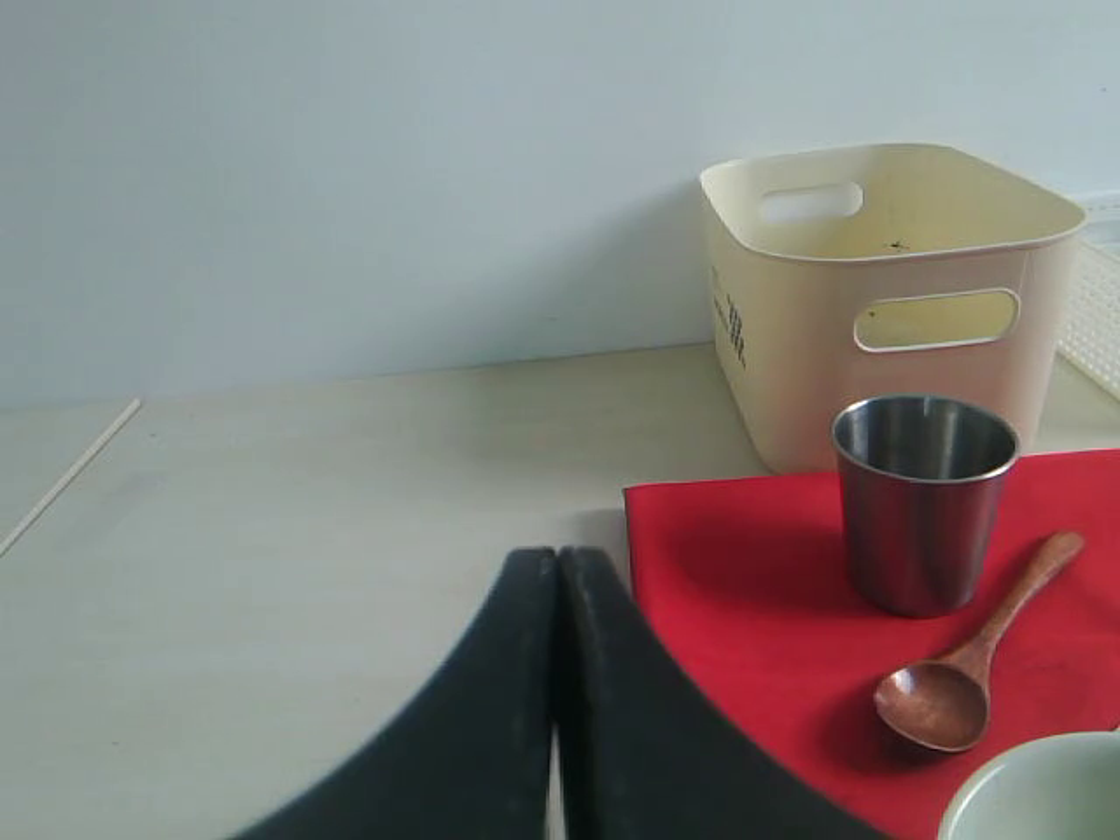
Suppose the cup gets nudged to the left in the picture; would it end up more centred?
yes

Which half of the photo could be discarded by mistake without losing the cup, left or right?
left

